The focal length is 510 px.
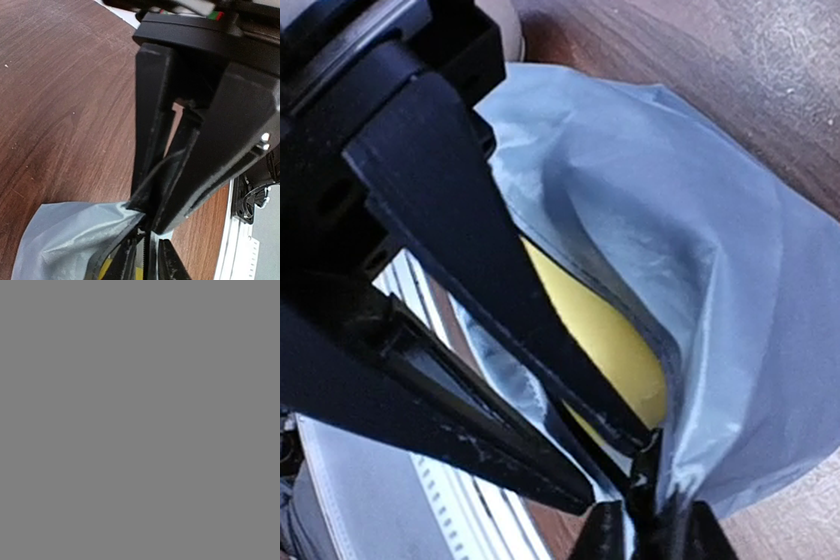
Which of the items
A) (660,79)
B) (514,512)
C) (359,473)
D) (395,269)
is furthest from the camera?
(359,473)

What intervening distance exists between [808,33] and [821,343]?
0.447 feet

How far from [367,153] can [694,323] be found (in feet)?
0.215

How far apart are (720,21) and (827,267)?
0.146 m

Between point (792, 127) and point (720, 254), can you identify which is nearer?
point (720, 254)

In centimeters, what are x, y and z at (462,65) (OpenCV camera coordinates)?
(-2.1, -4.4, 9.8)

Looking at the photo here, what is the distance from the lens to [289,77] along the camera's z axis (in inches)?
2.96

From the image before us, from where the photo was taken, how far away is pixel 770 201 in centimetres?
10.6

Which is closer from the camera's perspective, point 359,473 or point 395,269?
point 395,269

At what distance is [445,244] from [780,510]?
0.177 m

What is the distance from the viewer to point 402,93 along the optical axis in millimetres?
72

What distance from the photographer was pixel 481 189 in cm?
7.8

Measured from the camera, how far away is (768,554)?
182mm

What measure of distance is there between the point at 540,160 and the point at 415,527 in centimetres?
42.6

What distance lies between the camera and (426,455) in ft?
0.282

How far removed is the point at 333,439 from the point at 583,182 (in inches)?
24.99

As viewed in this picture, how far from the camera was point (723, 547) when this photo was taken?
0.235 feet

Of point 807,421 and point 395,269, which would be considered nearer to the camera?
point 807,421

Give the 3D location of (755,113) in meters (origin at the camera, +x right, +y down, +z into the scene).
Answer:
(0.078, -0.068, 0.188)

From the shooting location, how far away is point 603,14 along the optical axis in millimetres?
253

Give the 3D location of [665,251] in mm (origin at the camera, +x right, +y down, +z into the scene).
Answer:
(21, -6, 102)

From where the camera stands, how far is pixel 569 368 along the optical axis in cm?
8.8

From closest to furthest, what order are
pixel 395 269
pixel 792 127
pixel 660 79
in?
pixel 792 127, pixel 660 79, pixel 395 269
